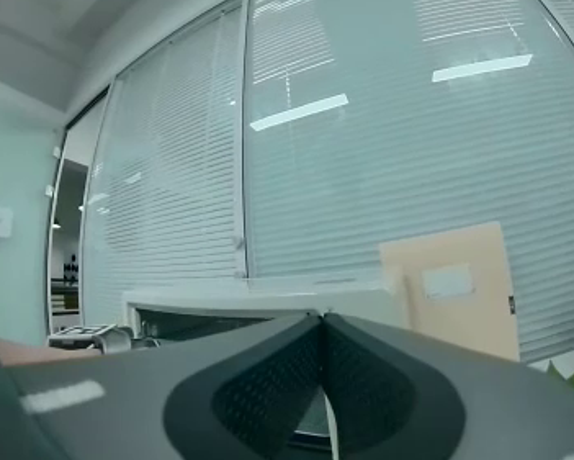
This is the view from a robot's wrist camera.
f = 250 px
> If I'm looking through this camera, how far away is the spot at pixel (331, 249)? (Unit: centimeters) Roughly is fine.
57 cm
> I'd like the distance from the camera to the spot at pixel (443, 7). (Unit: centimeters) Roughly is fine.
46 cm
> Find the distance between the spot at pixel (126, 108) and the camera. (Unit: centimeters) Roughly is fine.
111 cm
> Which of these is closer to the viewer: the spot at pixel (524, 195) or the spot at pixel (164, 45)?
The spot at pixel (524, 195)
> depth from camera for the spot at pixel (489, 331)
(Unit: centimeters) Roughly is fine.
34 cm
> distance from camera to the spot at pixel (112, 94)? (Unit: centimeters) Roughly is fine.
121 cm
